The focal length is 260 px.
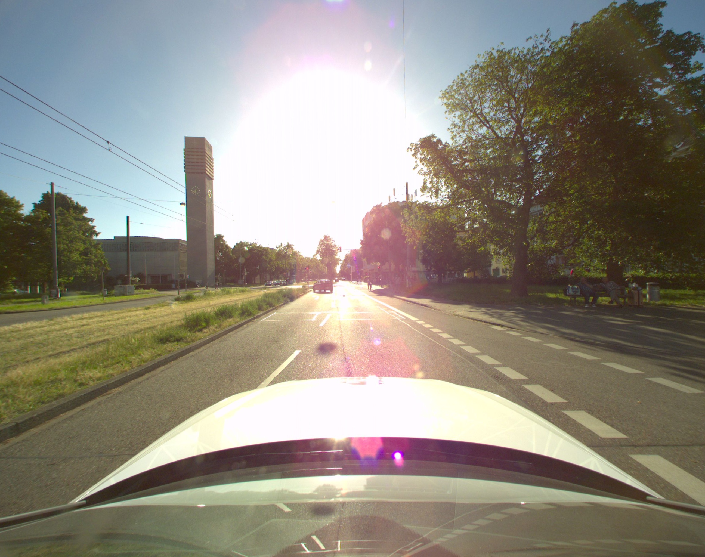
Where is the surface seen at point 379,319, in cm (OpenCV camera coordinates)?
(82, 154, 959)

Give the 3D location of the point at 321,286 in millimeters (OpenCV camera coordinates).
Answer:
(-4138, 1074, 30296)

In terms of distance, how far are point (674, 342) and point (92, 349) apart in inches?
481

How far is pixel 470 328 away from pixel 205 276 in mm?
76516

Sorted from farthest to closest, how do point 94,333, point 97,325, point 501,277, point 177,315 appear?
1. point 501,277
2. point 177,315
3. point 97,325
4. point 94,333

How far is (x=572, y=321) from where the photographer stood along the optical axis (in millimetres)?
8108

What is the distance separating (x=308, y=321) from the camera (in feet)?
30.4

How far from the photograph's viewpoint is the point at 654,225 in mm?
11334

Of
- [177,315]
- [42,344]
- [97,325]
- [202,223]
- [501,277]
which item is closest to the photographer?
[42,344]

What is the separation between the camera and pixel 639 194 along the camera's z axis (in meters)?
13.7

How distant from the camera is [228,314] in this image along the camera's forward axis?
949 centimetres

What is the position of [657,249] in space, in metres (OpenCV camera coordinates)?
(12.14, -1.10, 10.68)

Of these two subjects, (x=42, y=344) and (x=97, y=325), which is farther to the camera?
(x=97, y=325)

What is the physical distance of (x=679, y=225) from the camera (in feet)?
34.4

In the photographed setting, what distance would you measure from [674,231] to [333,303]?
52.2ft

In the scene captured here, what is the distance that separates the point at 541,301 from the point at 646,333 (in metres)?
5.85

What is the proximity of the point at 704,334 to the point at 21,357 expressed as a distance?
1462cm

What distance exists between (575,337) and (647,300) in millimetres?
8076

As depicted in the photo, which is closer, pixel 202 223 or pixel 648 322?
pixel 648 322

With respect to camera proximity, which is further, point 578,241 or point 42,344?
point 578,241

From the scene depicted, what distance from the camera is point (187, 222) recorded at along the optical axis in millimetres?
69867

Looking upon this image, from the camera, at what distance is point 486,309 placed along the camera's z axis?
11.4 m

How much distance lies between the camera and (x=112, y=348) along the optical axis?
16.8ft
